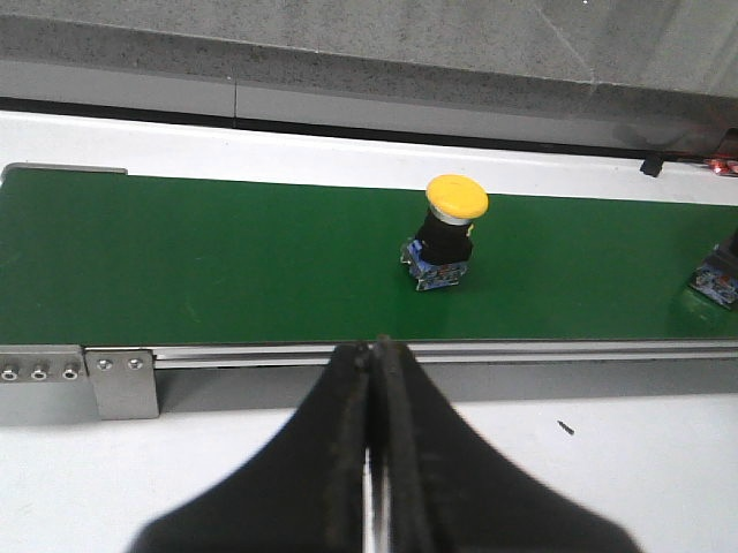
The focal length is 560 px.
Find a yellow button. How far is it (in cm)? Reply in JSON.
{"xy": [457, 196], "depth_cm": 33.5}
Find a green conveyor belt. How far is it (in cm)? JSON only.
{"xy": [119, 259], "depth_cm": 34.5}
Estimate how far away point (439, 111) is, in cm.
61.3
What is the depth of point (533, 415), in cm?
40.2
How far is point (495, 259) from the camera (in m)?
0.407
